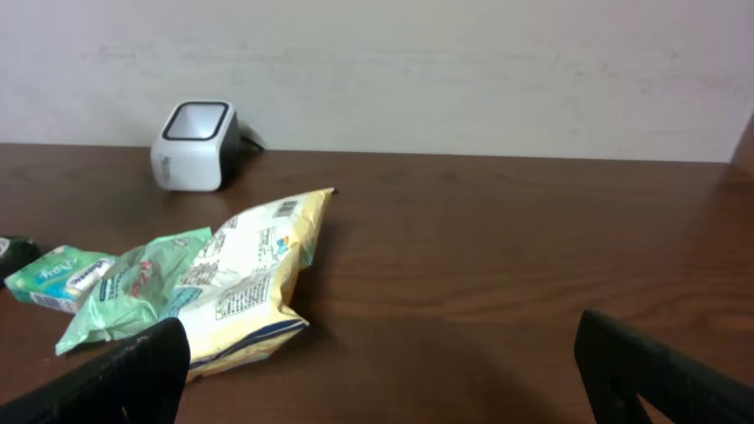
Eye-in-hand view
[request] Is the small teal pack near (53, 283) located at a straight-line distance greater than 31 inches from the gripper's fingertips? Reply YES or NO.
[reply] NO
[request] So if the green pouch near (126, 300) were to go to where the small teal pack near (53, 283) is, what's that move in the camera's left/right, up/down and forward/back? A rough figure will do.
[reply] 3 inches left; 0 inches up; 1 inch forward
